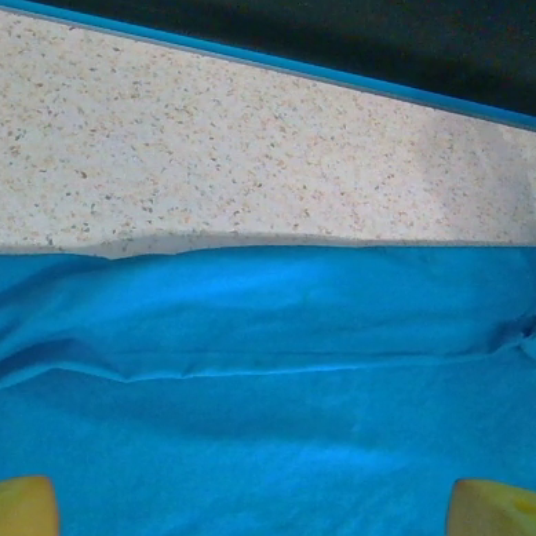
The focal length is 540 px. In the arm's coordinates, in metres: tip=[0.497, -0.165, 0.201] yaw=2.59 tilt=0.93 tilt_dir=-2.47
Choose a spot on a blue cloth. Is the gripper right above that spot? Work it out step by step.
Blue cloth: pixel (252, 422)
Spot straight below the gripper: (90, 515)
Error right in the image ≈ 0.081 m
Error up in the image ≈ 0.048 m
Image right, in the arm's axes = (cos(yaw), sin(yaw)) = (cos(2.59), sin(2.59)) = (-0.852, 0.524)
Image up, in the arm's axes = (-sin(yaw), cos(yaw)) = (-0.524, -0.852)
Move = error right · image right + error up · image up = 0.081 · (-0.852, 0.524) + 0.048 · (-0.524, -0.852) = (-0.094, 0.002) m
Goal = tip + move = (0.497, -0.165) + (-0.094, 0.002) = (0.403, -0.163) m
Length of the move = √((-0.094)² + 0.002²) = 0.094 m
Lined up (within 0.02 m)? 0.094 ≥ 0.02, so no
